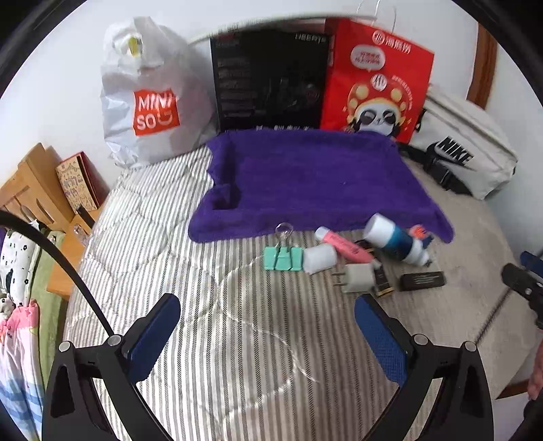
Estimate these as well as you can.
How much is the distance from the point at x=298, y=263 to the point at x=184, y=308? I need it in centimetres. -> around 13.8 centimetres
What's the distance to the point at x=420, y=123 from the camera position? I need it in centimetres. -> around 33.6 centimetres
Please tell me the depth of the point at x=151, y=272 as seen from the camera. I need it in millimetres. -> around 231 millimetres
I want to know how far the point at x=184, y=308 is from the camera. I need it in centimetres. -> around 20.6 centimetres
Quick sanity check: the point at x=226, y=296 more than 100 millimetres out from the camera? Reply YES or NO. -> YES
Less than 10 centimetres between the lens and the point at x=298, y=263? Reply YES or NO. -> NO
